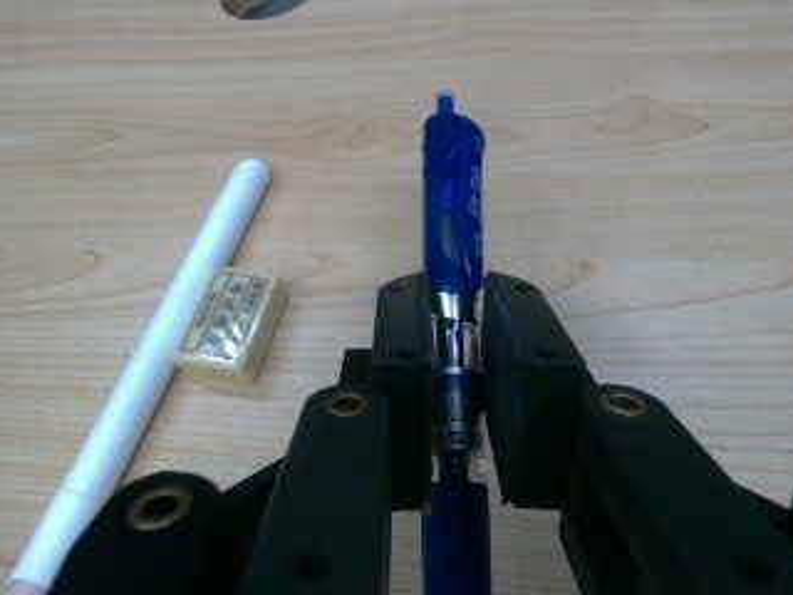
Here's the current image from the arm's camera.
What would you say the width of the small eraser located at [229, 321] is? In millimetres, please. 23 mm.
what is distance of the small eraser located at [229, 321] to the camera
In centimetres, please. 15.6 cm.
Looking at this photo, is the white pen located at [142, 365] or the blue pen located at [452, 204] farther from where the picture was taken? The white pen.
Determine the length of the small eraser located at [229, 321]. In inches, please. 1.3 in.
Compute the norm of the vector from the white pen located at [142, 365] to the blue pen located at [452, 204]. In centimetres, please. 10.2 cm.
